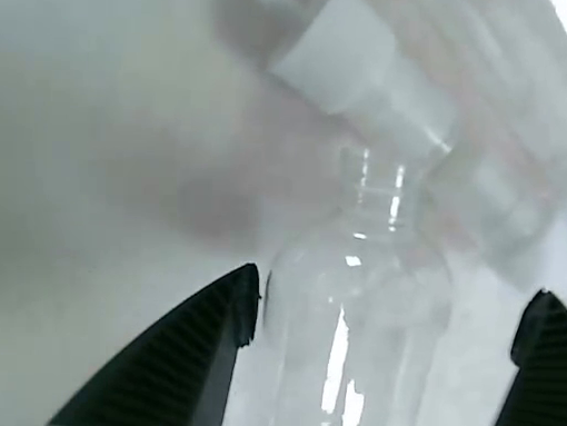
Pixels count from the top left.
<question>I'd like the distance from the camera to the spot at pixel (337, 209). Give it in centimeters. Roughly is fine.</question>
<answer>15 centimeters</answer>
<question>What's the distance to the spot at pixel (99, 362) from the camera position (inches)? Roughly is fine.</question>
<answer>6 inches</answer>
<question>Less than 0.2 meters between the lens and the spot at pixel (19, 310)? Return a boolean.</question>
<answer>True</answer>
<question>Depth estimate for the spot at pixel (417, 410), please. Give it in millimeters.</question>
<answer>172 millimeters</answer>
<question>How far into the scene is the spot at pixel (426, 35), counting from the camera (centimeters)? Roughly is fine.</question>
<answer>13 centimeters</answer>
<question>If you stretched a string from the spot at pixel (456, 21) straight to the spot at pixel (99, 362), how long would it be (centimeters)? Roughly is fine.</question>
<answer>14 centimeters</answer>
